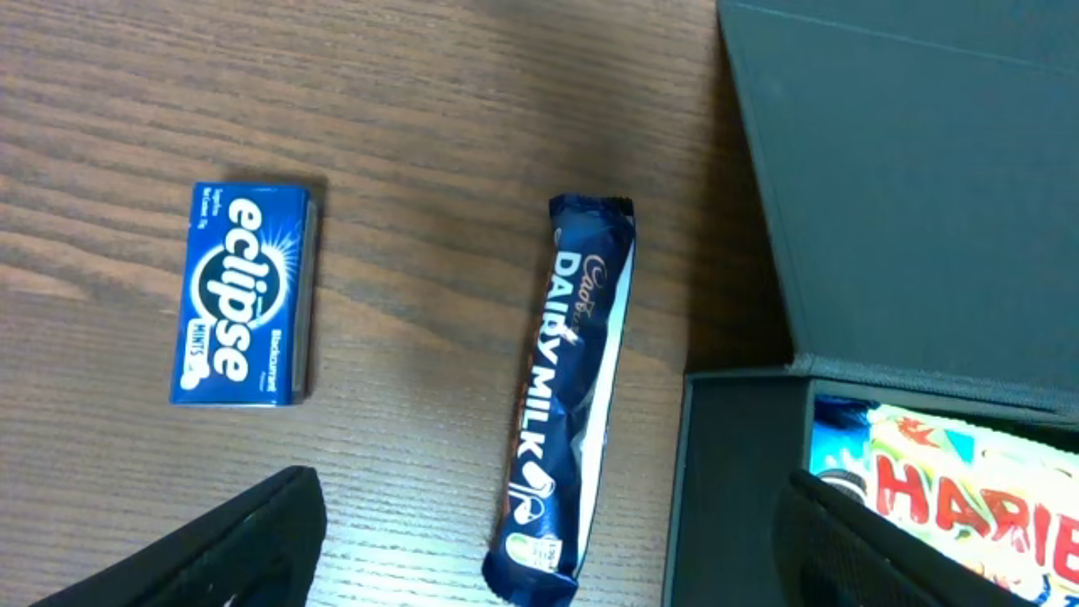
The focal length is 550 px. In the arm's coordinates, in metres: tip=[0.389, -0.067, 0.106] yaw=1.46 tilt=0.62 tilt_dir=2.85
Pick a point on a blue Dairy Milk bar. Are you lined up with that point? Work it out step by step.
Blue Dairy Milk bar: pixel (570, 397)
Going straight down, the gripper lands at: (500, 438)
Error right in the image ≈ 0.022 m
Error up in the image ≈ 0.016 m
Image right, in the arm's axes = (cos(yaw), sin(yaw)) = (cos(1.46), sin(1.46)) = (0.111, 0.994)
Image up, in the arm's axes = (-sin(yaw), cos(yaw)) = (-0.994, 0.111)
Move = error right × image right + error up × image up = 0.022 × (0.111, 0.994) + 0.016 × (-0.994, 0.111) = (-0.013, 0.024) m
Target = tip + move = (0.389, -0.067) + (-0.013, 0.024) = (0.376, -0.043) m
Length of the move = √((-0.013)² + 0.024²) = 0.027 m
Lined up (within 0.02 m)? 0.027 ≥ 0.02, so no
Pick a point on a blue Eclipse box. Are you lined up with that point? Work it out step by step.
Blue Eclipse box: pixel (248, 294)
Going straight down, the gripper lands at: (500, 438)
Error right in the image ≈ -0.087 m
Error up in the image ≈ 0.049 m
Image right, in the arm's axes = (cos(yaw), sin(yaw)) = (cos(1.46), sin(1.46)) = (0.111, 0.994)
Image up, in the arm's axes = (-sin(yaw), cos(yaw)) = (-0.994, 0.111)
Move = error right × image right + error up × image up = -0.087 × (0.111, 0.994) + 0.049 × (-0.994, 0.111) = (-0.058, -0.081) m
Target = tip + move = (0.389, -0.067) + (-0.058, -0.081) = (0.331, -0.148) m
Length of the move = √((-0.058)² + (-0.081)²) = 0.100 m
Lined up (within 0.02 m)? 0.100 ≥ 0.02, so no
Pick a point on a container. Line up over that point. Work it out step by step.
Container: pixel (732, 489)
Going straight down, the gripper lands at: (500, 438)
Error right in the image ≈ 0.071 m
Error up in the image ≈ -0.013 m
Image right, in the arm's axes = (cos(yaw), sin(yaw)) = (cos(1.46), sin(1.46)) = (0.111, 0.994)
Image up, in the arm's axes = (-sin(yaw), cos(yaw)) = (-0.994, 0.111)
Move = error right × image right + error up × image up = 0.071 × (0.111, 0.994) + (-0.013) × (-0.994, 0.111) = (0.021, 0.069) m
Target = tip + move = (0.389, -0.067) + (0.021, 0.069) = (0.410, 0.002) m
Length of the move = √(0.021² + 0.069²) = 0.072 m
Lined up before the move (within 0.02 m)? 0.072 ≥ 0.02, so no
